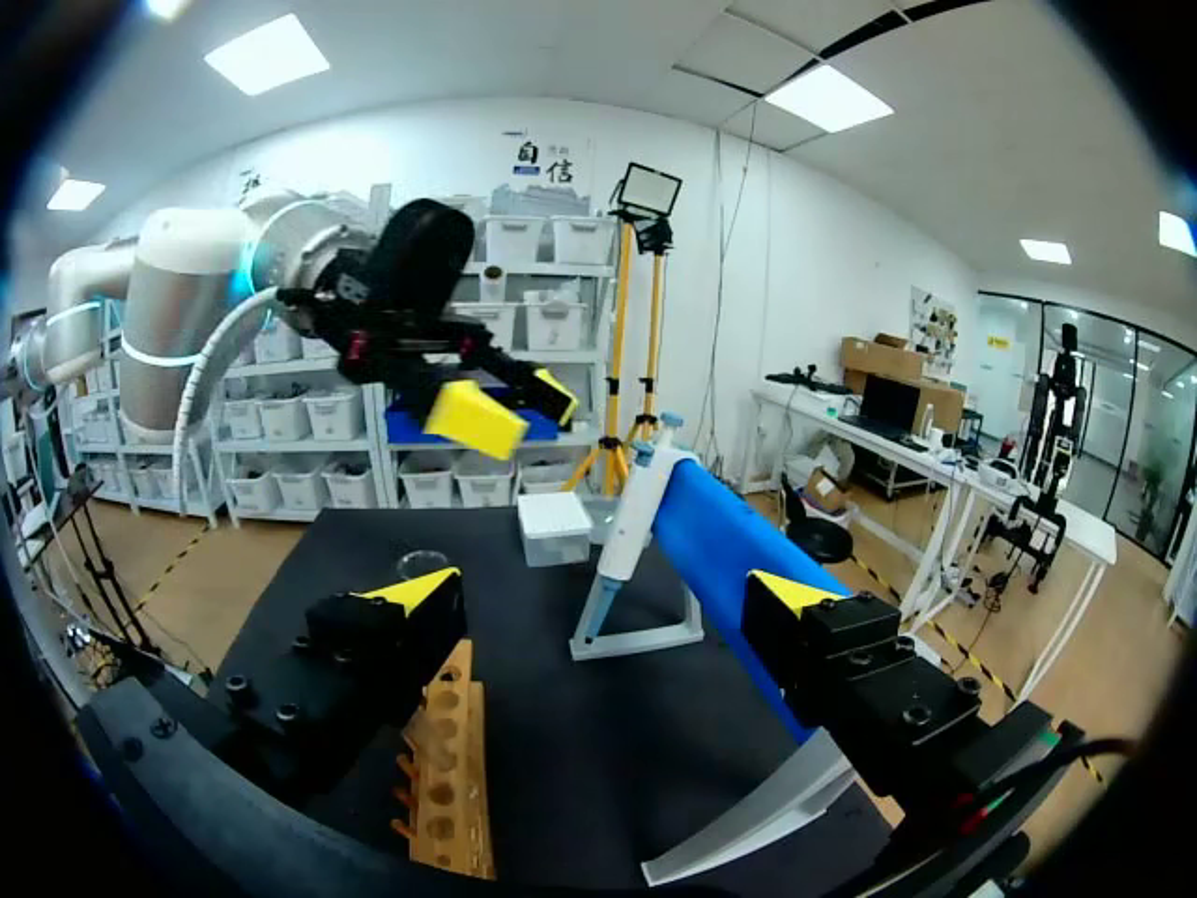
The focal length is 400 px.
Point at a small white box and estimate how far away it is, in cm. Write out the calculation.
Location: (554, 522)
Edge pixels: (521, 532), (590, 526)
Size in the image = √((590 - 521)² + (532 - 526)²) = 69 px
True size ≈ 10.5 cm
Distance = focal length · true size / size in the image = 400 · 10.5 / 69 = 60.9 cm
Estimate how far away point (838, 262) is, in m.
2.647
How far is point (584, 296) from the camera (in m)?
2.186
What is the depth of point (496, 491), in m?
1.965
